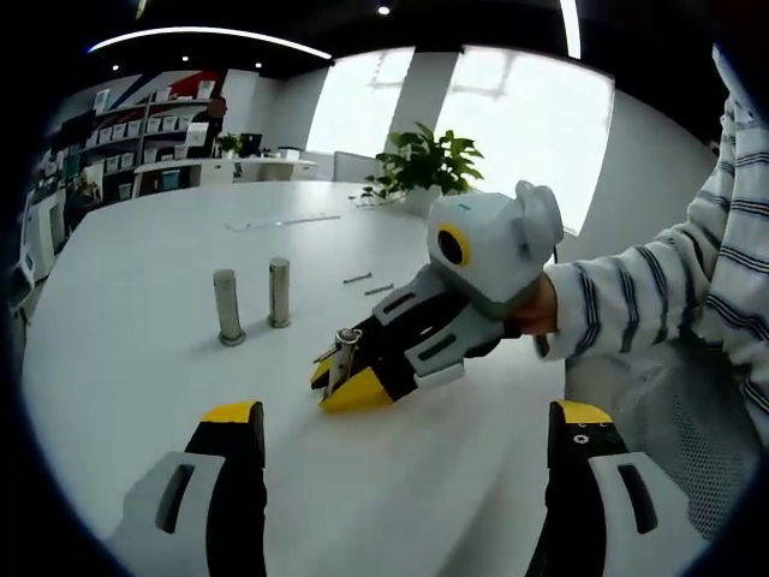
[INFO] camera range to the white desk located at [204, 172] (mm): 1871
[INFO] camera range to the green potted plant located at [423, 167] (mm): 870
